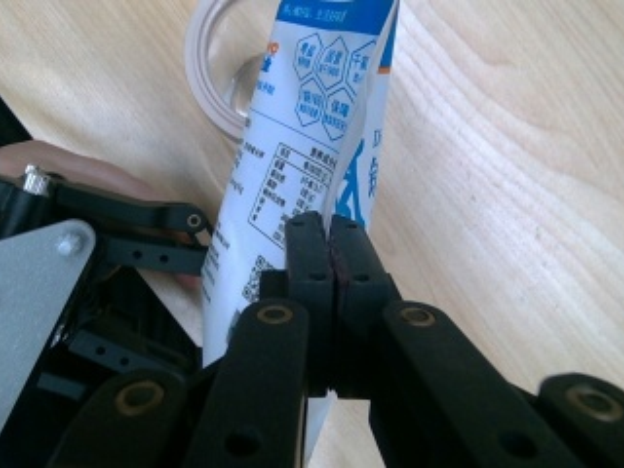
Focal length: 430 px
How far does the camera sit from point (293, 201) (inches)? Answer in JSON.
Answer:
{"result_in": 5.5}
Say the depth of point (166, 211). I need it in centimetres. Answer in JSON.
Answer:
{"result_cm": 17.6}
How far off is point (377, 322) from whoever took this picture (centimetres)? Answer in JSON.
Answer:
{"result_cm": 7.8}
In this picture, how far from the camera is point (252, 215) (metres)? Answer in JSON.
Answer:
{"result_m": 0.156}
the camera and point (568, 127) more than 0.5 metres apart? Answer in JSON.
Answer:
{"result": false}
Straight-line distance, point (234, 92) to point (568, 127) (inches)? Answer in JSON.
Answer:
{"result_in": 8.4}
